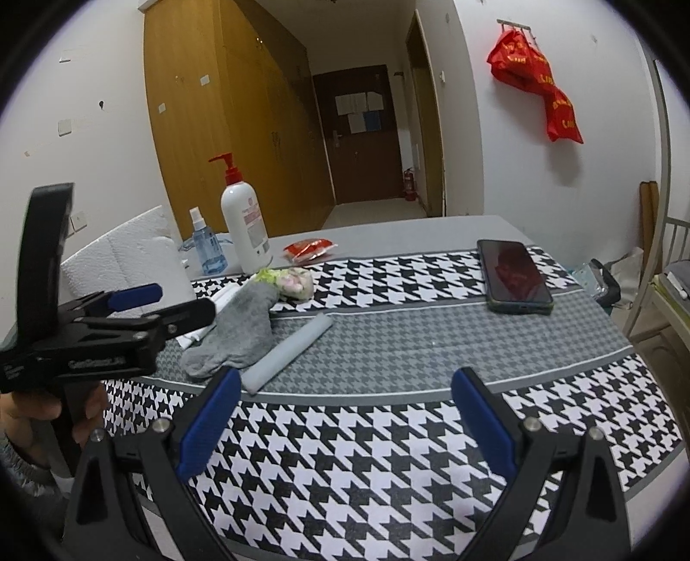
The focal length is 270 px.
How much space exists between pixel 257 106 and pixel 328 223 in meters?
1.775

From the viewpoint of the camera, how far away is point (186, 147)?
1.194m

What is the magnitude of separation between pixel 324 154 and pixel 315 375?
375.2cm

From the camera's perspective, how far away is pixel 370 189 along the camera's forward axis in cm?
365.4

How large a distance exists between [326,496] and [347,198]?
3958mm

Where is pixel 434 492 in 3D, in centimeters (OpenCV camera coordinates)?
(5.1, 11.6, 11.5)

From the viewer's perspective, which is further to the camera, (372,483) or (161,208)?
(161,208)

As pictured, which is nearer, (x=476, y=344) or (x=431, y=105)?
(x=476, y=344)

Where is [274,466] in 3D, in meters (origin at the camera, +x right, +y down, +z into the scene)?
(-0.048, 0.116, 0.146)

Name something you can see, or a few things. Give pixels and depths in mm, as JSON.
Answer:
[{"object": "sock", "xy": [242, 328], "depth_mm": 250}, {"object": "stick", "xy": [289, 352], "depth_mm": 230}, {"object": "phone", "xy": [513, 276], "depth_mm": 261}]

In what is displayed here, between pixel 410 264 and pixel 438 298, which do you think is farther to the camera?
pixel 410 264

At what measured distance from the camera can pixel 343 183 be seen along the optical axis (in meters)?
3.650

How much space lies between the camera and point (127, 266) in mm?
236

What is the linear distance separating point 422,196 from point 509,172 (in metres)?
2.017

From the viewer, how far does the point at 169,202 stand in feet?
4.579

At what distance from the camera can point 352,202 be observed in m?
3.798

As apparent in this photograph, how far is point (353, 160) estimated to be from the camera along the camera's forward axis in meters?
3.441

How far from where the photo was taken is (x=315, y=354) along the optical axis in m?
0.234
